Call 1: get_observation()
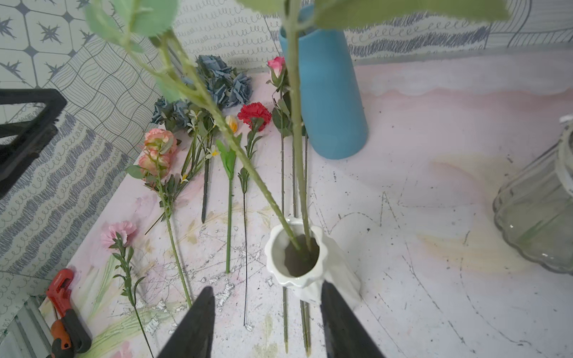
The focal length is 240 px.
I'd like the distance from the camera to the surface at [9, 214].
Its depth is about 48.8 cm.
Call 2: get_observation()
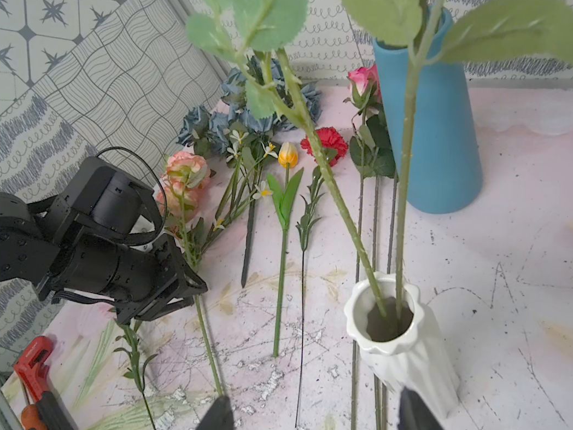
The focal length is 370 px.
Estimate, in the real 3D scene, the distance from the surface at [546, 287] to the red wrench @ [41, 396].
68.3 cm
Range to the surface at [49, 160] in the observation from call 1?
Estimated at 53.3 cm.
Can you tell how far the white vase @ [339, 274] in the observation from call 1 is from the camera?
It's roughly 21.9 cm from the lens.
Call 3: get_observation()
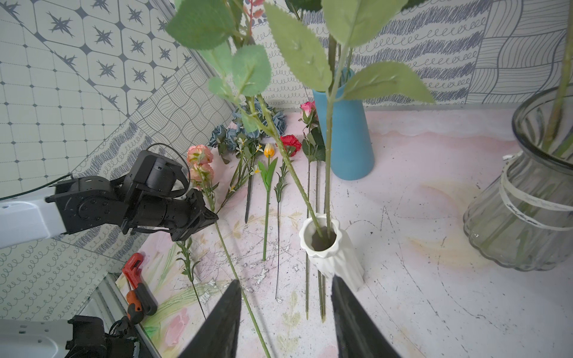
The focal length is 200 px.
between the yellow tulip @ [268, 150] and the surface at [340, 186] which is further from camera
Looks like the yellow tulip @ [268, 150].
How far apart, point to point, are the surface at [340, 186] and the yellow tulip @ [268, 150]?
Estimated: 24.5 cm.
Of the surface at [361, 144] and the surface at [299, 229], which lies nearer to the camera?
I'd say the surface at [361, 144].
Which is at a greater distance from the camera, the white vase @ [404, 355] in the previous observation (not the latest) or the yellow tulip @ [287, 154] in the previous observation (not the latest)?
The yellow tulip is the farther one.
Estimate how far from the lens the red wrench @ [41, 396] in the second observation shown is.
The red wrench @ [41, 396] in the second observation shown sits about 57.5 cm away.
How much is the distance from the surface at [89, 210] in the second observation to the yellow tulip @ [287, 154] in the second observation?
Roughly 31.8 cm in a straight line.
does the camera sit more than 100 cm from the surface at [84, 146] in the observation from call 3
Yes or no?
no
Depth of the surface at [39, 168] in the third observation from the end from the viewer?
The camera is 51.8 cm from the surface at [39, 168] in the third observation from the end.
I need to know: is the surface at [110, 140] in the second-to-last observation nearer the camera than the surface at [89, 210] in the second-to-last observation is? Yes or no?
no
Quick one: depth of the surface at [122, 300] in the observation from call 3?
55.3 cm from the camera.
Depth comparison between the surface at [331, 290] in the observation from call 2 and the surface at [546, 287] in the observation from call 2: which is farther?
The surface at [331, 290] in the observation from call 2 is further.
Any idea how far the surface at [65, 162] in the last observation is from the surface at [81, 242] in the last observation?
approx 21.7 cm
